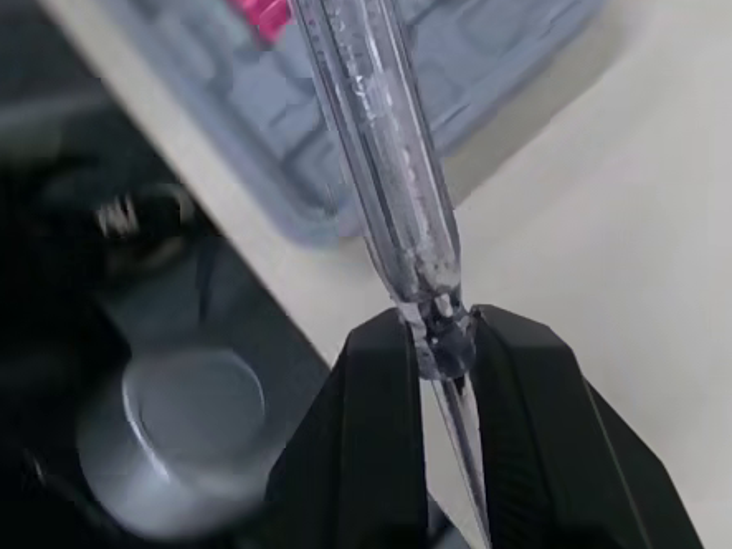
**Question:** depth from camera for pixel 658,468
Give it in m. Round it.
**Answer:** The distance between the lens and pixel 658,468 is 0.06 m.

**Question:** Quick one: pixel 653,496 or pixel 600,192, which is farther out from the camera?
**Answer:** Of the pair pixel 600,192 and pixel 653,496, the one farther out is pixel 600,192.

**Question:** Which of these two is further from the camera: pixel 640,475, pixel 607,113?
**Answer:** Of pixel 640,475 and pixel 607,113, the one with the larger depth is pixel 607,113.

